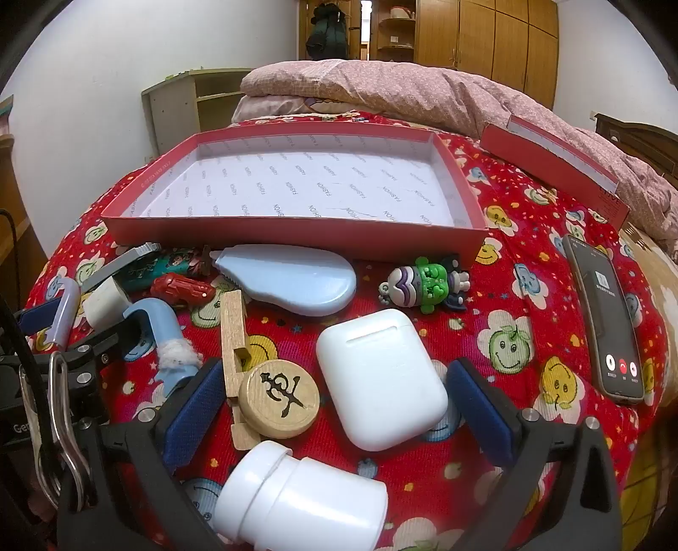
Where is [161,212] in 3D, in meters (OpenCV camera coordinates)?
(-0.161, -0.066, 0.190)

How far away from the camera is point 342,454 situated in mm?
87

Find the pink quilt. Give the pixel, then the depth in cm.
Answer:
[424, 93], 56.3 cm

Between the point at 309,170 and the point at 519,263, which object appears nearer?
the point at 519,263

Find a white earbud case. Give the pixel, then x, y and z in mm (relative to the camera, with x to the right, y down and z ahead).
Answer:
(382, 377), at (15, 34, 90)

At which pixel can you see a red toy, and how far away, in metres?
[182, 288], 0.124 metres

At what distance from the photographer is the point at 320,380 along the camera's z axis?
107mm

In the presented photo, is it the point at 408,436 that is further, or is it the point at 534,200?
the point at 534,200

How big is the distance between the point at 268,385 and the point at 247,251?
7.9 centimetres

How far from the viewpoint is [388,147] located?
9.62 inches

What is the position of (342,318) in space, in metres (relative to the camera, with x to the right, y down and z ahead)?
(0.001, 0.017, 0.127)

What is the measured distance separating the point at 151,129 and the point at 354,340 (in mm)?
1698

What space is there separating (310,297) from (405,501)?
9.9 cm

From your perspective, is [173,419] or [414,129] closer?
[173,419]

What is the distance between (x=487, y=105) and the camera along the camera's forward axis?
51.3cm

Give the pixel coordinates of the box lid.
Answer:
[551,165]

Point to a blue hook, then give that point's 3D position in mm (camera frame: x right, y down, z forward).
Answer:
(163,335), at (-77, 22, 94)

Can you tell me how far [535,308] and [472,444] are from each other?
89 millimetres

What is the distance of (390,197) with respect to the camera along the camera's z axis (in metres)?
0.192

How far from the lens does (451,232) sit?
123 mm

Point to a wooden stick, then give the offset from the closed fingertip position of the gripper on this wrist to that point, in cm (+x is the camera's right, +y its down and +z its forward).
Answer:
[234,339], offset (-4.7, -1.2, -2.2)

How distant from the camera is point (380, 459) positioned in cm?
8.5

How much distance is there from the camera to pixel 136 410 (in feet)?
0.286
